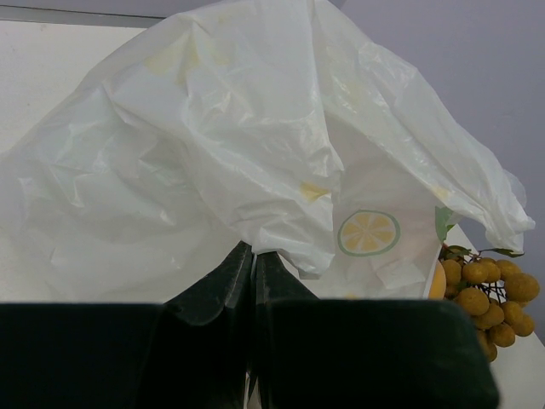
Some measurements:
Q1. How much distance separates the camera from pixel [290, 118]?
A1. 5.3 in.

Q2. Find the real distance, not the image one, between pixel [139, 20] and pixel [329, 314].
A2. 21.5 in.

Q3. Distance of pixel [315, 209] from the lens?
A3. 5.0 in.

Q4. I want to know how far pixel [136, 27] is from the camera.
A4. 18.1 in.

Q5. Say which is nearer to the lens: pixel [505, 52] or pixel [301, 267].
A5. Pixel [301, 267].

Q6. Find the distance between pixel [329, 314] and the camera.
A6. 1.3 in.

Q7. does the camera sit more than 40 in from pixel [139, 20]
(Y/N)
A7. N.

